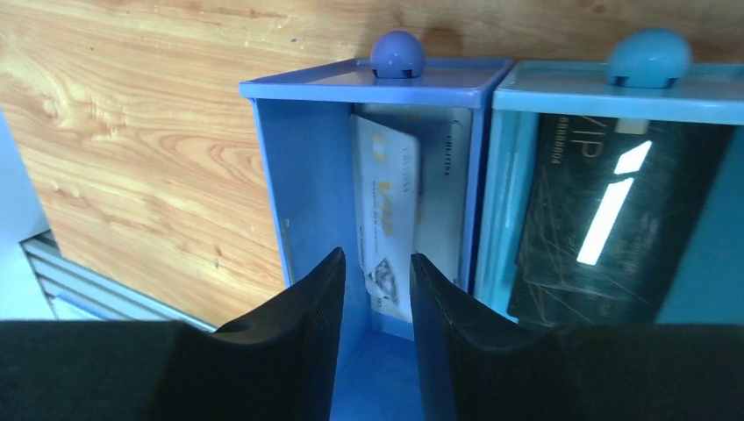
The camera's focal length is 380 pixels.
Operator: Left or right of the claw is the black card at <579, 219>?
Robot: right
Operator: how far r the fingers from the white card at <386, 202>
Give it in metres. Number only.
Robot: 0.041
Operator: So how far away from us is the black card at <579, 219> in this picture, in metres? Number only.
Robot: 0.151
